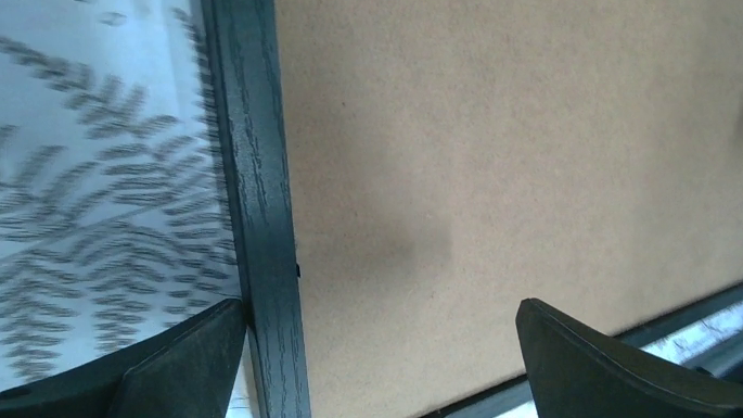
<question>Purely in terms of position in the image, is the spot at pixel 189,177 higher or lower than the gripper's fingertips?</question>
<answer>In the image, the spot at pixel 189,177 appears higher than the gripper's fingertips.</answer>
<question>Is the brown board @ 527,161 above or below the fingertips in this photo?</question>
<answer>In the photo, the brown board @ 527,161 is above the fingertips.</answer>
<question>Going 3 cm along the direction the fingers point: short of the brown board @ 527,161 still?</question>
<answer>yes</answer>
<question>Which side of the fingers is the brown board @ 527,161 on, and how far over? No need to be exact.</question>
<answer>Probably 6 cm to the right.</answer>
